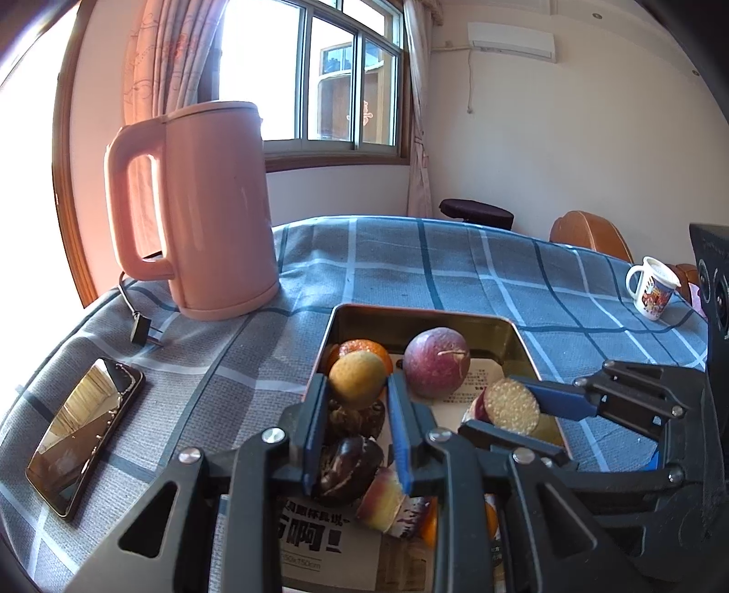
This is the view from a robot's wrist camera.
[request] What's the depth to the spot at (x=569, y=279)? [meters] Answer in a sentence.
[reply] Looking through the camera, the spot at (x=569, y=279) is about 0.375 m away.
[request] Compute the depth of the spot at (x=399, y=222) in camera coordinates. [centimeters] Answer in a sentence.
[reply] From the viewpoint of this photo, the spot at (x=399, y=222) is 41.2 cm away.
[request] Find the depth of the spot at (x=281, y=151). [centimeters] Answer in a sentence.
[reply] The spot at (x=281, y=151) has a depth from the camera of 114.7 cm.
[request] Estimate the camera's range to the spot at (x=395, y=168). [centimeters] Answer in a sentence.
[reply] The spot at (x=395, y=168) lies at roughly 199.6 cm from the camera.
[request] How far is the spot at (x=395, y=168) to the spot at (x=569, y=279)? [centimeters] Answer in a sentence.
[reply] Going straight from the spot at (x=395, y=168) to the spot at (x=569, y=279) covers 195.4 cm.
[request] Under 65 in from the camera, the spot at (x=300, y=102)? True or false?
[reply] True.
